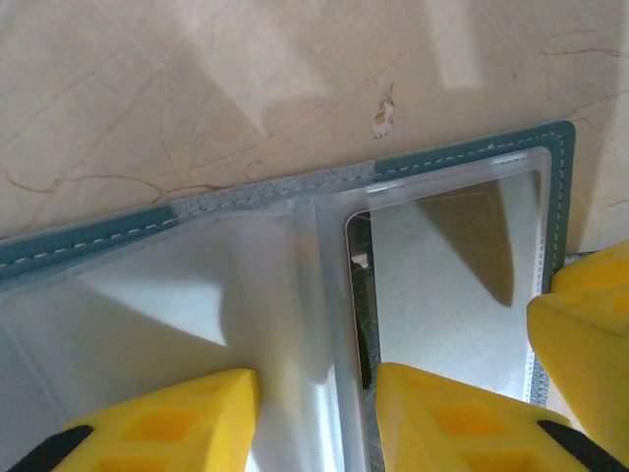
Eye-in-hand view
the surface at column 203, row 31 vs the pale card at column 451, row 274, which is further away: the pale card at column 451, row 274
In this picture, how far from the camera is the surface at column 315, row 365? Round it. around 4 inches
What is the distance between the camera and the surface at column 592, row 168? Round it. around 4 inches
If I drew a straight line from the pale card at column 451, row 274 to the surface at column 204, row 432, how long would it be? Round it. around 3 inches
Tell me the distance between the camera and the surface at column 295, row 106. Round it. around 3 inches
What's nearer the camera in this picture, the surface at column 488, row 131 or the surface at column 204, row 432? the surface at column 204, row 432
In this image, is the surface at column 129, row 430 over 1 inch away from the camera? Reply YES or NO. YES
